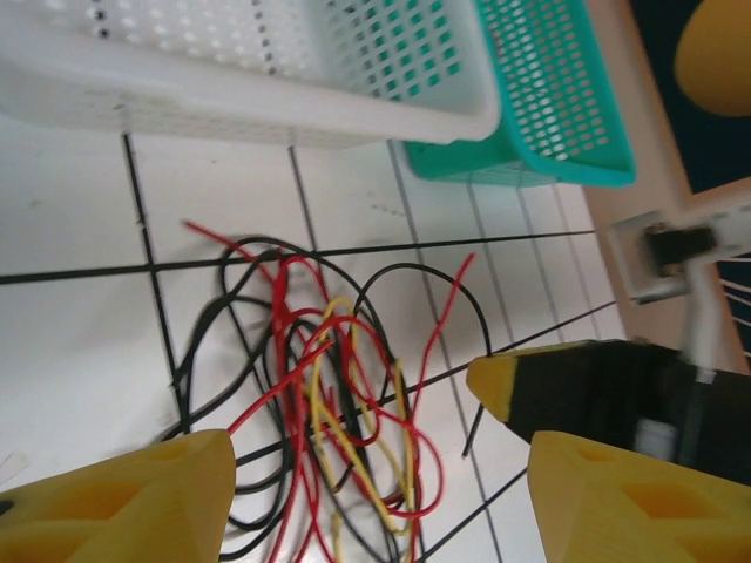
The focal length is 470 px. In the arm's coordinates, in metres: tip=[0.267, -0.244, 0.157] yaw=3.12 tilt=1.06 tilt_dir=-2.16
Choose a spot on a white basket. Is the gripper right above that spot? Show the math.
White basket: at (322, 73)
Spot straight below the gripper: (132, 456)
Gap right in the picture ≈ 0.074 m
Gap up in the picture ≈ 0.250 m
Picture right, in the arm's axes = (cos(yaw), sin(yaw)) = (cos(3.12), sin(3.12)) = (-1.000, 0.022)
Picture up, in the arm's axes = (-sin(yaw), cos(yaw)) = (-0.022, -1.000)
Move = gap right × picture right + gap up × picture up = 0.074 × (-1.000, 0.022) + 0.250 × (-0.022, -1.000) = (-0.080, -0.248) m
Target = tip + move = (0.267, -0.244) + (-0.080, -0.248) = (0.187, -0.492) m
Distance to move = √((-0.080)² + (-0.248)²) = 0.261 m
Lined up (within 0.02 m)? 0.261 ≥ 0.02, so no
